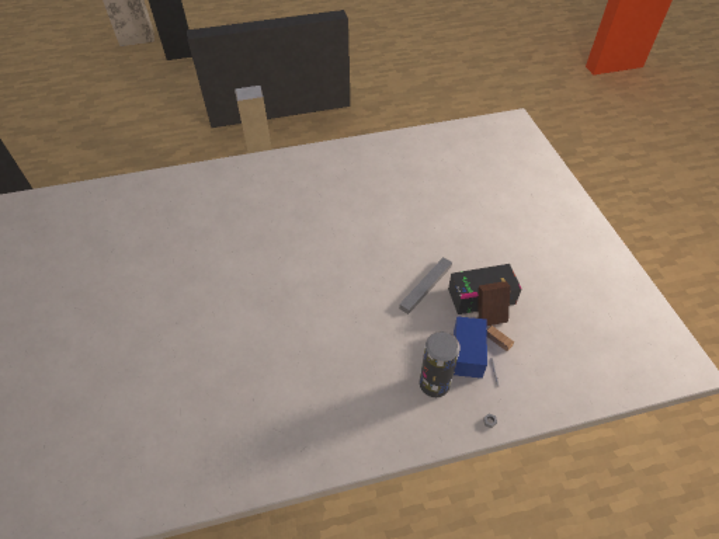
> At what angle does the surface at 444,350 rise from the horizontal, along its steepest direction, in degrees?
roughly 2°
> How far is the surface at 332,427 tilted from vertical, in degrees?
roughly 90°
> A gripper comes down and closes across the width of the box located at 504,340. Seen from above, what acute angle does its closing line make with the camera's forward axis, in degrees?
roughly 45°
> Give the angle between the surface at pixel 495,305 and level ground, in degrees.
roughly 67°
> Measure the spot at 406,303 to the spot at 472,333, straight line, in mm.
roughly 142 mm
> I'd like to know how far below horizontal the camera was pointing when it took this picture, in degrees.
roughly 51°
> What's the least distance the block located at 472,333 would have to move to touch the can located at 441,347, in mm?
roughly 11 mm
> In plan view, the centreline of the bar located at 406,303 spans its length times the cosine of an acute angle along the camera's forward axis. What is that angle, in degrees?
roughly 40°
